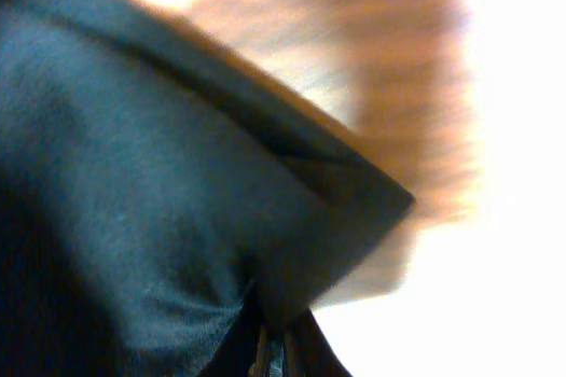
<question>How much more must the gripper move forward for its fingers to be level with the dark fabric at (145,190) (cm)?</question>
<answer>0.7</answer>
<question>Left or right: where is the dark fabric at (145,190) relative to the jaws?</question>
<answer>left</answer>
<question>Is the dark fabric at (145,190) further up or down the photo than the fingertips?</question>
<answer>up</answer>
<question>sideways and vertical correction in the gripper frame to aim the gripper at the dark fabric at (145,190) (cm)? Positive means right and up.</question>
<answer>-3.3, 3.2</answer>
